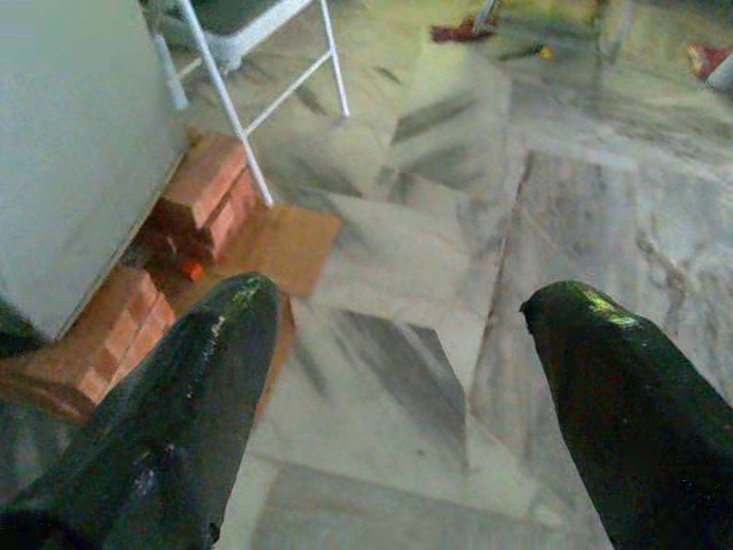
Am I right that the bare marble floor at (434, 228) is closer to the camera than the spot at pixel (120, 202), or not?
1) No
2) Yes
1) No
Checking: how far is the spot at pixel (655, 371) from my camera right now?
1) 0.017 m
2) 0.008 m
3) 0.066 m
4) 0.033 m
3) 0.066 m
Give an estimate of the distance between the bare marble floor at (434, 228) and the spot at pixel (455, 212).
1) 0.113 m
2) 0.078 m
2) 0.078 m
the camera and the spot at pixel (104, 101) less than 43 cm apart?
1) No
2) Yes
1) No
